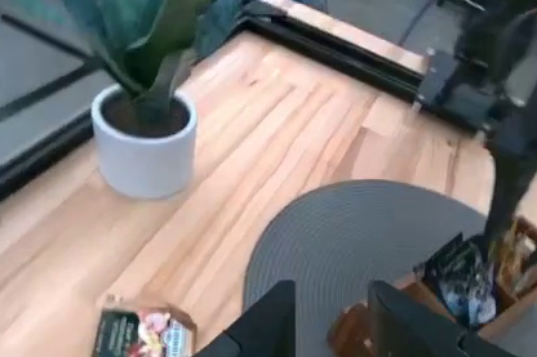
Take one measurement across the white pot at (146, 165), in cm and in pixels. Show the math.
Actual size: about 9.0 cm
Edges: (94, 138), (194, 147)
Size in the image = sqrt((194 - 94)^2 + (147 - 138)^2) = 100 px
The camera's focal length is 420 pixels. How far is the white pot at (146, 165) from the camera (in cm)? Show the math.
Depth = focal length * actual size / size in the image = 420 * 9.0 / 100 = 37.8 cm
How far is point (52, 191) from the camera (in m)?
0.396
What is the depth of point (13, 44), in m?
1.951
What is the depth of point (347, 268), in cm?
42.1
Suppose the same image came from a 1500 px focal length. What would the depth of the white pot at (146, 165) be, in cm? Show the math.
Depth = focal length * actual size / size in the image = 1500 * 9.0 / 100 = 135.0 cm
